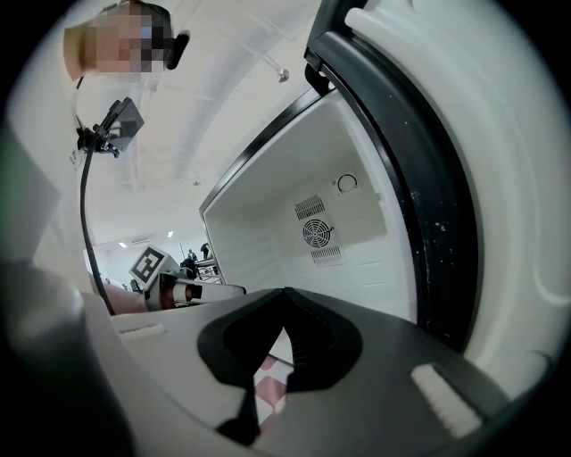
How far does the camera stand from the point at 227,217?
370mm

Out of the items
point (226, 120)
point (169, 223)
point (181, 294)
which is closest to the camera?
point (181, 294)

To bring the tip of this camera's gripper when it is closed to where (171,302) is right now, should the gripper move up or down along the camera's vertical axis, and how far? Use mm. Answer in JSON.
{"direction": "down", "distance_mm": 62}

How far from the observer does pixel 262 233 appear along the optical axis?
0.473 metres

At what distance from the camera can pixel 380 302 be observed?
0.970 ft

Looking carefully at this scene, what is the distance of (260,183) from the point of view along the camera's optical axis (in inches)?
10.41

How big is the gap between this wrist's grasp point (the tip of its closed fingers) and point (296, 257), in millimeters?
345

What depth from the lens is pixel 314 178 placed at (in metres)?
0.343

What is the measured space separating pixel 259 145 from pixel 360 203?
257mm

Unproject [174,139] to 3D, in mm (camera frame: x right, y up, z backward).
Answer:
(-2520, 1957, -2238)

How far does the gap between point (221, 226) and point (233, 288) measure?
0.229m

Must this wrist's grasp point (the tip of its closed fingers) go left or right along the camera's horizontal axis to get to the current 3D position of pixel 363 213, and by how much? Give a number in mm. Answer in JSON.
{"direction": "right", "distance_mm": 195}

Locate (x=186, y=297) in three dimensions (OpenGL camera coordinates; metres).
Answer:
(-0.144, -0.105, -0.156)

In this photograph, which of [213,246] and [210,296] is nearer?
[210,296]

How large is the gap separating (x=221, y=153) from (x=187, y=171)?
118.9 cm

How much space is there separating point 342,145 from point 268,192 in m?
0.198

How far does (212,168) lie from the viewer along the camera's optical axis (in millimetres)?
3693

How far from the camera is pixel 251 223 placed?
444 millimetres

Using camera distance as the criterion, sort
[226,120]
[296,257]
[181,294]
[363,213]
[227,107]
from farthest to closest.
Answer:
[226,120] > [227,107] > [296,257] > [363,213] > [181,294]

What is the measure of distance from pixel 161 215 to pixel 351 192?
5.373m

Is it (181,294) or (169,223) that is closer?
(181,294)

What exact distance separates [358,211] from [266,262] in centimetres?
32.8

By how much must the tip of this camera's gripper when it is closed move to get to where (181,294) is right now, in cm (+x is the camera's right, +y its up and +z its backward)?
(-14.4, -4.8, -4.9)

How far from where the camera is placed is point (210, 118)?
2199 millimetres

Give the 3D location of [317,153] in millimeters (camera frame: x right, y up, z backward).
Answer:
(55, 124, -214)

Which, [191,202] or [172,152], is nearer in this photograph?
[172,152]

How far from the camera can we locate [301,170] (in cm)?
26.3
